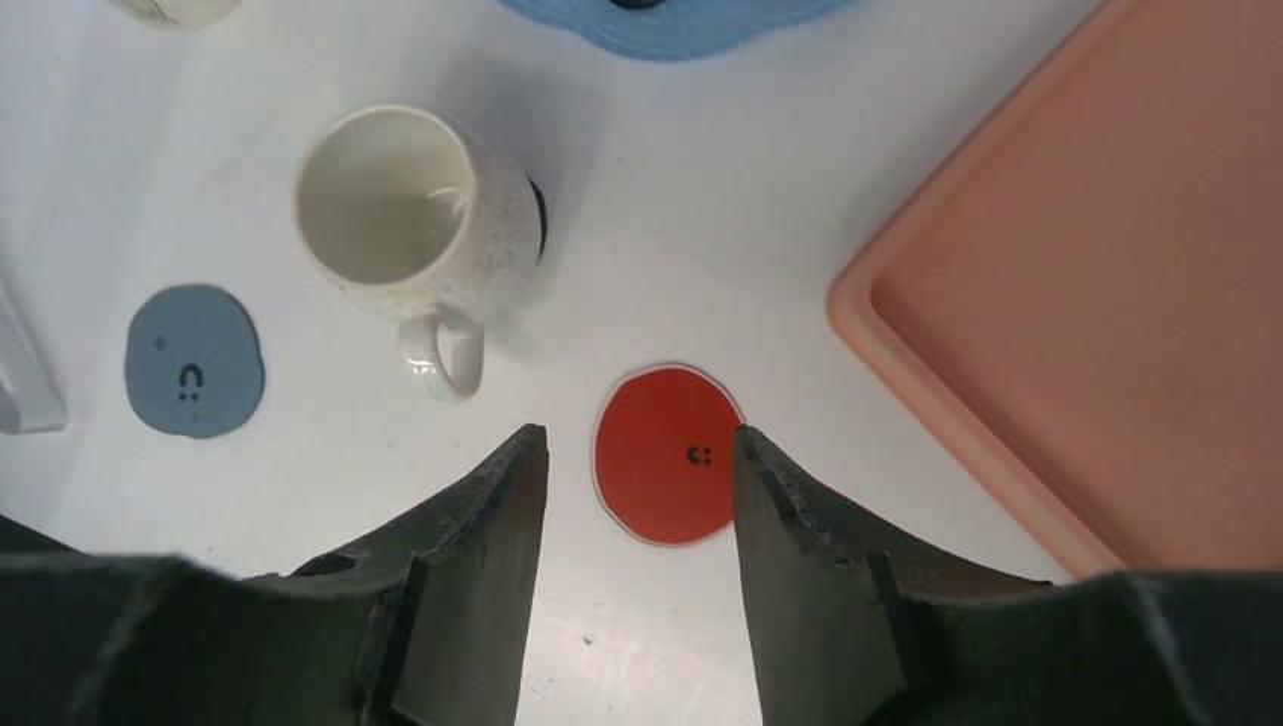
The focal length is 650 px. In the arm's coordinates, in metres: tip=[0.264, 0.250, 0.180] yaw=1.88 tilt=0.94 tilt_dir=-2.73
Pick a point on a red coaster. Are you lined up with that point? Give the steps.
Red coaster: pixel (667, 439)
Where the gripper would land if lowered straight down: (689, 412)
Offset right in the picture ≈ -0.011 m
Offset up in the picture ≈ -0.013 m
Picture right, in the arm's axes = (cos(yaw), sin(yaw)) = (cos(1.88), sin(1.88)) = (-0.304, 0.953)
Picture up, in the arm's axes = (-sin(yaw), cos(yaw)) = (-0.953, -0.304)
Move = offset right × picture right + offset up × picture up = -0.011 × (-0.304, 0.953) + (-0.013) × (-0.953, -0.304) = (0.016, -0.007) m
Target = tip + move = (0.264, 0.250) + (0.016, -0.007) = (0.280, 0.243) m
Distance to move = √(0.016² + (-0.007)²) = 0.017 m
Lined up (within 0.02 m)? 0.017 < 0.02, so yes
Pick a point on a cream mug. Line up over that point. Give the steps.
Cream mug: pixel (409, 204)
Where the gripper would land if lowered straight down: (689, 412)
Offset right in the picture ≈ -0.139 m
Offset up in the picture ≈ 0.102 m
Picture right, in the arm's axes = (cos(yaw), sin(yaw)) = (cos(1.88), sin(1.88)) = (-0.304, 0.953)
Picture up, in the arm's axes = (-sin(yaw), cos(yaw)) = (-0.953, -0.304)
Move = offset right × picture right + offset up × picture up = -0.139 × (-0.304, 0.953) + 0.102 × (-0.953, -0.304) = (-0.055, -0.163) m
Target = tip + move = (0.264, 0.250) + (-0.055, -0.163) = (0.209, 0.087) m
Distance to move = √((-0.055)² + (-0.163)²) = 0.172 m
Lined up already (within 0.02 m)? 0.172 ≥ 0.02, so no
